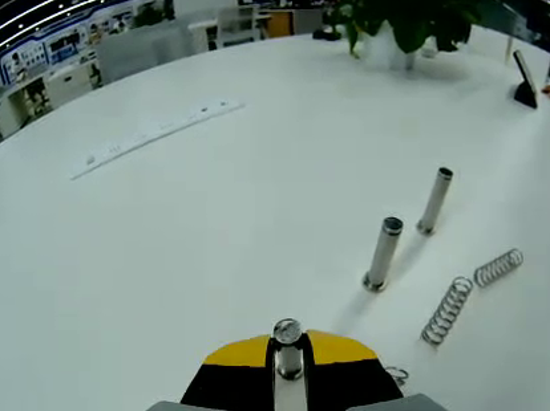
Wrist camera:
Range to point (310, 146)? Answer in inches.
About 12.8 inches from the camera.
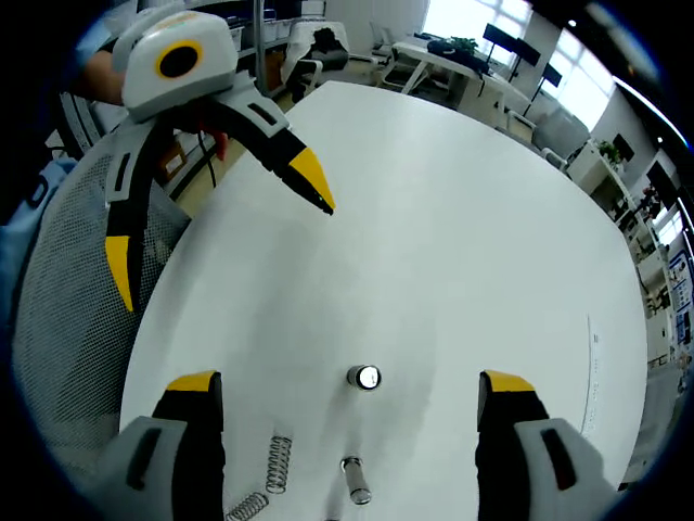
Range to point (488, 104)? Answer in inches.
About 61.3 inches from the camera.
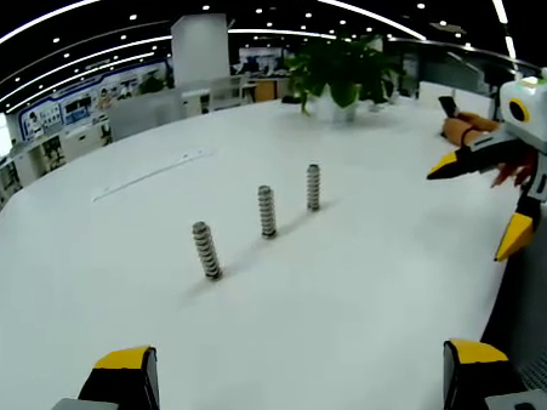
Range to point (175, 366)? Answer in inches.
About 6.0 inches from the camera.
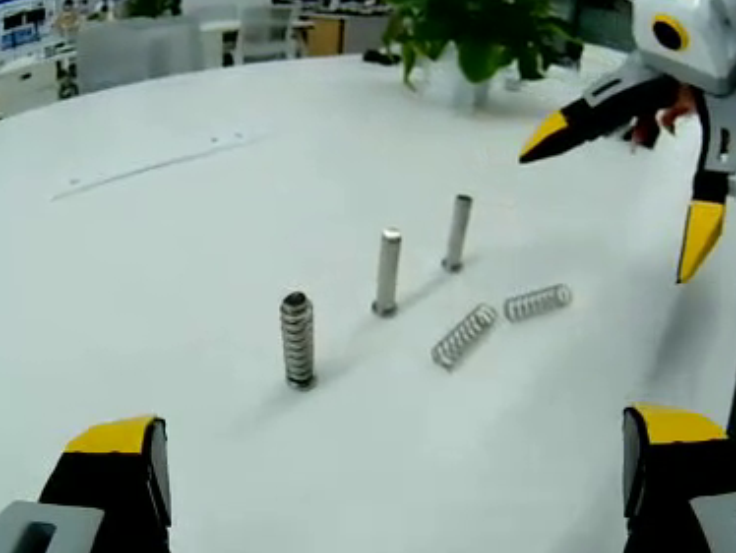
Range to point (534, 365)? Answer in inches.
About 9.4 inches from the camera.
